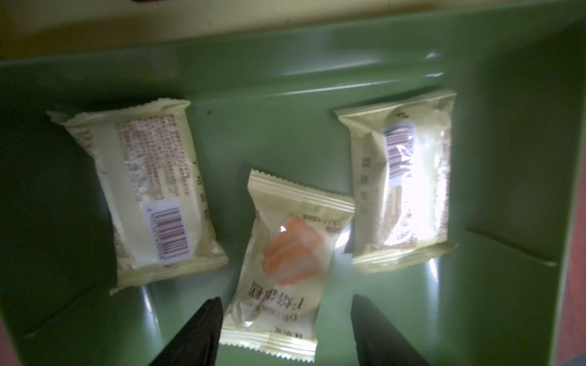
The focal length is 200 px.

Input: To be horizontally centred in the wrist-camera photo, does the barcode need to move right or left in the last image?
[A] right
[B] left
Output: [A] right
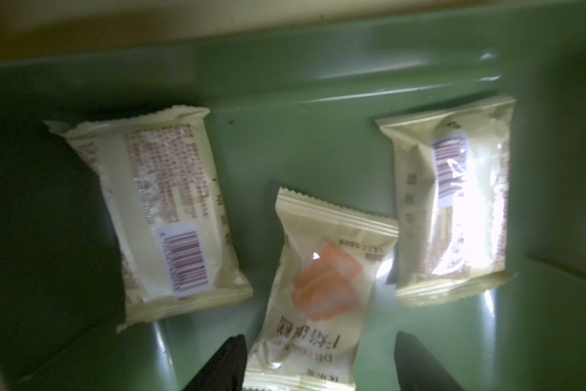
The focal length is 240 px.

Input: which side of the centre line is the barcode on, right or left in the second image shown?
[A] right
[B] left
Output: [B] left
